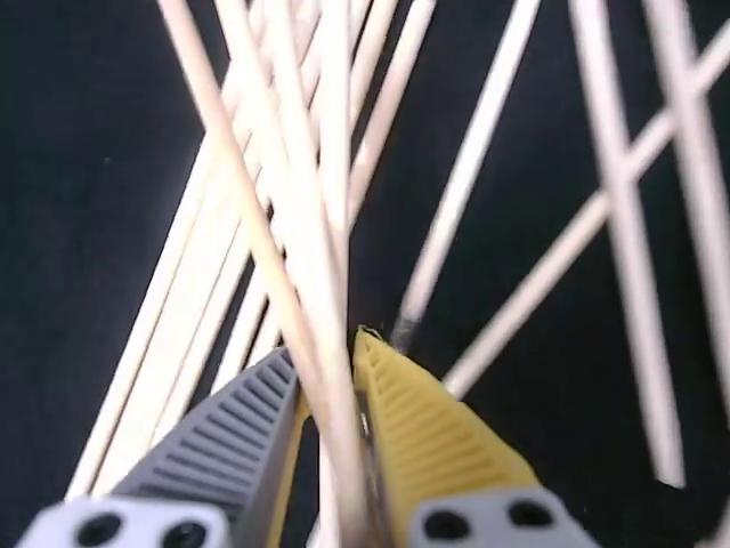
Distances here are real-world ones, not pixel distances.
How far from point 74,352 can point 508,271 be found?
12.9 cm

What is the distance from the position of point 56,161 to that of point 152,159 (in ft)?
0.088

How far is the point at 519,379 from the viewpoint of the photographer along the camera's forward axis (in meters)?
0.152

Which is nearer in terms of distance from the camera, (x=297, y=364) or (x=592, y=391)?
(x=297, y=364)

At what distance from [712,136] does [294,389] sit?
0.414 feet

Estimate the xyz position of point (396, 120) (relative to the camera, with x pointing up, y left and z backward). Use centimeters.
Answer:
(3.8, -1.2, -13.5)

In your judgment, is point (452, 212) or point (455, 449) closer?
point (455, 449)

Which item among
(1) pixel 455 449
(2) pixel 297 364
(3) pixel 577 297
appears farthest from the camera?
(3) pixel 577 297

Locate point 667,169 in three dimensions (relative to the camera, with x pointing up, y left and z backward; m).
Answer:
(0.026, -0.084, -0.138)

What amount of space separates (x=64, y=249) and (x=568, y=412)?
0.154m

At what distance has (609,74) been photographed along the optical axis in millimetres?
133

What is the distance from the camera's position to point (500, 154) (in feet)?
0.450

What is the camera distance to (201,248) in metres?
0.143

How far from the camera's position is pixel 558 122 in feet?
0.445

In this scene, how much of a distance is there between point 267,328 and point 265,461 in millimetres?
63

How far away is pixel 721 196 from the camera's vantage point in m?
0.141

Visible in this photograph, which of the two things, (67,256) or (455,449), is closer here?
(455,449)

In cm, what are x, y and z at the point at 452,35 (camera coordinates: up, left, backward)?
(5.8, -2.5, -13.0)

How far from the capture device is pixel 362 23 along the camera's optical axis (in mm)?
130

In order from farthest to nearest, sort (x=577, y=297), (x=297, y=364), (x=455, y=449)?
1. (x=577, y=297)
2. (x=297, y=364)
3. (x=455, y=449)

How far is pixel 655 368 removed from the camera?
151 mm

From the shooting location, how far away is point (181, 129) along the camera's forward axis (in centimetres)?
13.7

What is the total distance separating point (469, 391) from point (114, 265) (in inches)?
4.29
